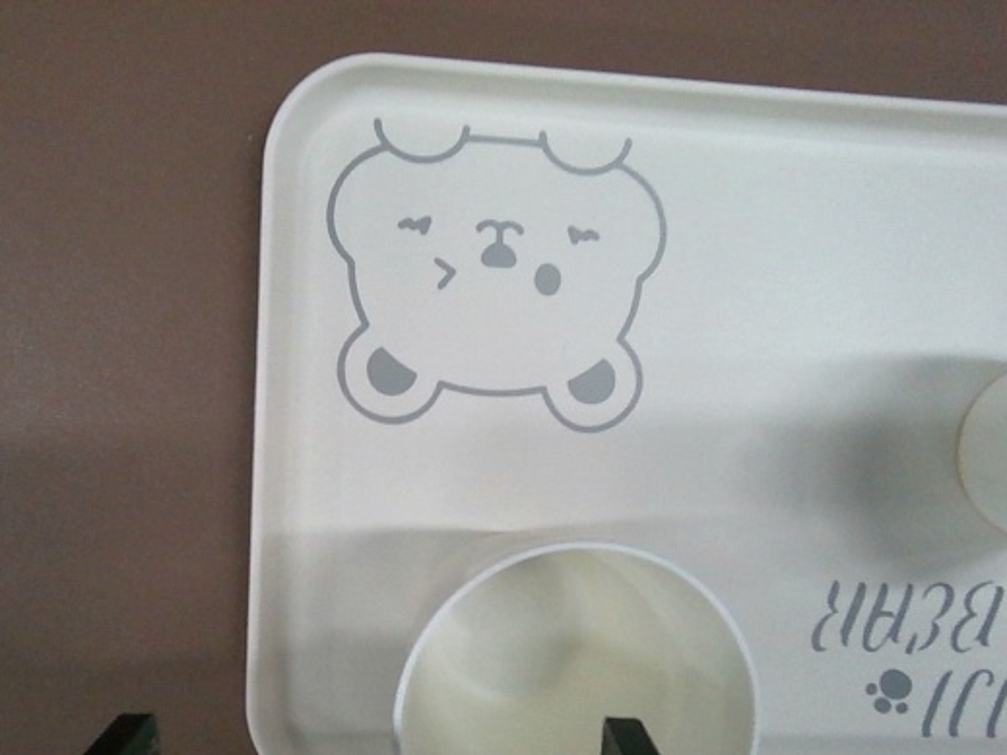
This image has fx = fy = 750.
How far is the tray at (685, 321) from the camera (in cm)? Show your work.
True span ≈ 22.4 cm
Edge pixels: (257, 432), (957, 432)
Span in the image = 957 − 257 = 700 px
Distance from the camera = focal length × true span ÷ span in the image = 750 × 22.4 ÷ 700 = 24.0 cm
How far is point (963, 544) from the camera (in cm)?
24.5
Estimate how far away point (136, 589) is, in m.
0.230
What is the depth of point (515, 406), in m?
0.232
